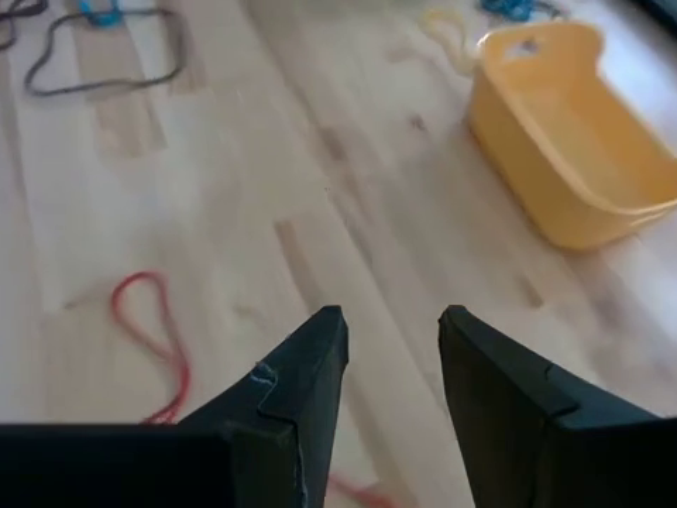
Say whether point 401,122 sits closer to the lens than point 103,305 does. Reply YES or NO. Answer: NO
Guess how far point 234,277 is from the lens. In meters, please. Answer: 0.266
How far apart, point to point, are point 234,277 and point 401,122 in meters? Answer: 0.166
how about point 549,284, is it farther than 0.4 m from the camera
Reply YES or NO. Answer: NO
